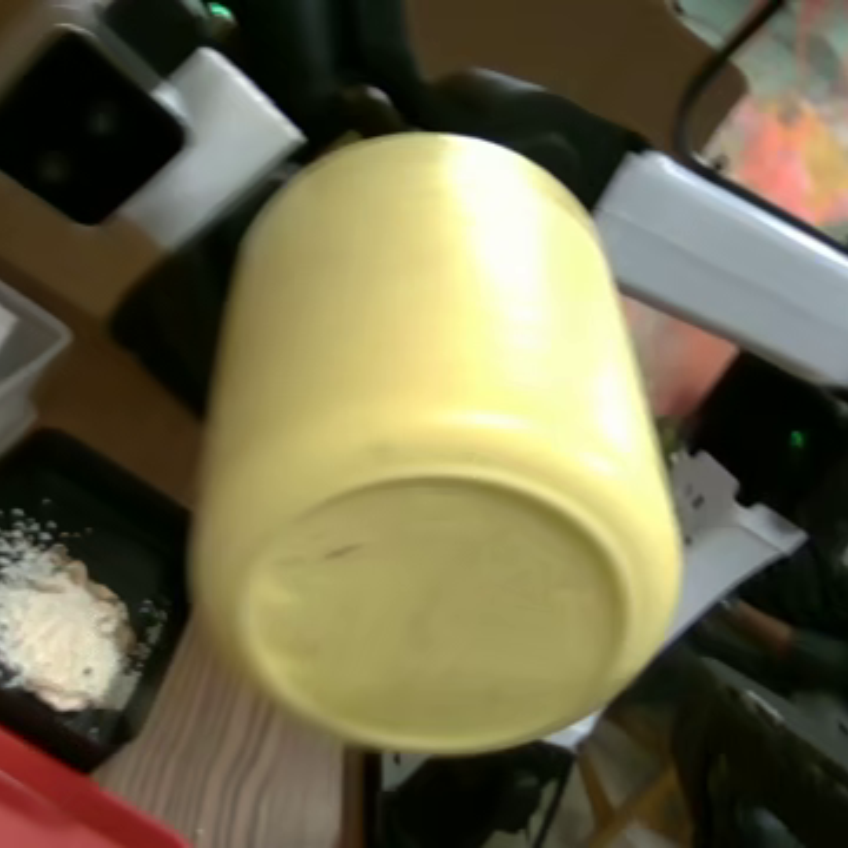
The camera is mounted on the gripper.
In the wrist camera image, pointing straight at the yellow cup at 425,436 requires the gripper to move up.
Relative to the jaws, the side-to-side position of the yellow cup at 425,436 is 0.5 inches right.
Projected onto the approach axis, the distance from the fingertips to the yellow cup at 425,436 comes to 0.4 inches.
